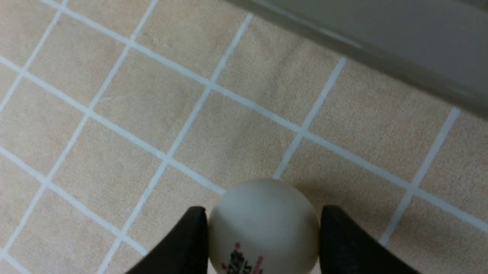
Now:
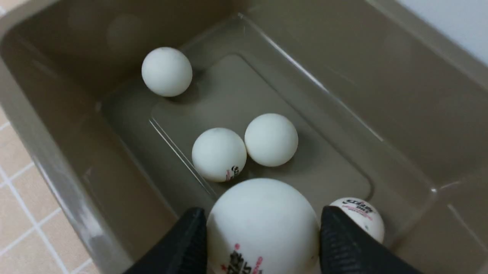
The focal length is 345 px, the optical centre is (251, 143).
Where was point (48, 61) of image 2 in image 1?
out of view
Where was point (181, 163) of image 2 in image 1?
out of view
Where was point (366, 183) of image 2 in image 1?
out of view
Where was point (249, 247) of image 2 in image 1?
moved
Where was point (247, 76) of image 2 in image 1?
out of view
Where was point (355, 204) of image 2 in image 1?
out of view
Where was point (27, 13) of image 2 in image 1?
out of view
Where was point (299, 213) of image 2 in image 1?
moved
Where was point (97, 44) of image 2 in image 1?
out of view
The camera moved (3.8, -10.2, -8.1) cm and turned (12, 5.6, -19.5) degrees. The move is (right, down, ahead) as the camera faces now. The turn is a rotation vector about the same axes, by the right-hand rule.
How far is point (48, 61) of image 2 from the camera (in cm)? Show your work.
In image 1: out of view, so can't triangulate
Depth by eye ≈ 25.1 cm
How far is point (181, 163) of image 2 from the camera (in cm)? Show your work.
In image 1: out of view, so can't triangulate
Depth by eye ≈ 27.8 cm
